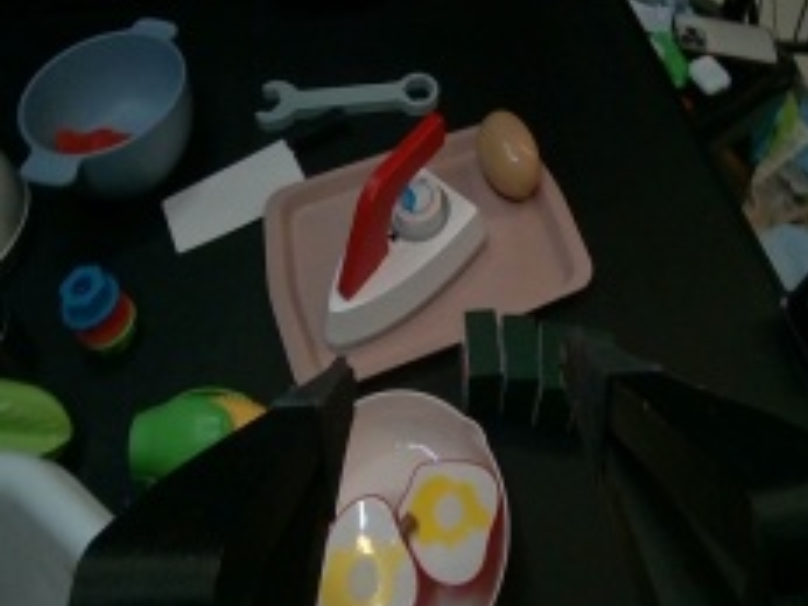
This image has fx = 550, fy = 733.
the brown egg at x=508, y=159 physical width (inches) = 1.7
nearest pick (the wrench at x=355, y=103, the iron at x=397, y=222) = iron
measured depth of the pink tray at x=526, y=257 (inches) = 15.8
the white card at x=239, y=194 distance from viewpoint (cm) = 42.9
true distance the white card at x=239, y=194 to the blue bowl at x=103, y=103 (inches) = 5.4
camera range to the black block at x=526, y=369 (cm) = 31.3
